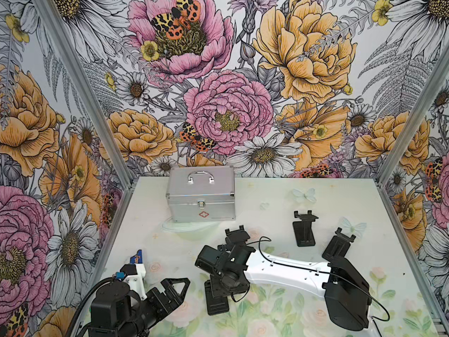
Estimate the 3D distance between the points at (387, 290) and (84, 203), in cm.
109.9
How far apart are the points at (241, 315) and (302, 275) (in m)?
0.413
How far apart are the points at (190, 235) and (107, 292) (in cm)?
57.5
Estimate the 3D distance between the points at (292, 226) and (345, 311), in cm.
60.4
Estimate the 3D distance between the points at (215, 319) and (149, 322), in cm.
32.0
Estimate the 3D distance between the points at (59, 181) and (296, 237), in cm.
82.3
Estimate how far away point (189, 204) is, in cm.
100.1
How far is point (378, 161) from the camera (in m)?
1.212
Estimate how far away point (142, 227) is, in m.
1.082
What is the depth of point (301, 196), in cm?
118.9
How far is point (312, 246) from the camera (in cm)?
102.4
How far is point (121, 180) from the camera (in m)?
1.237
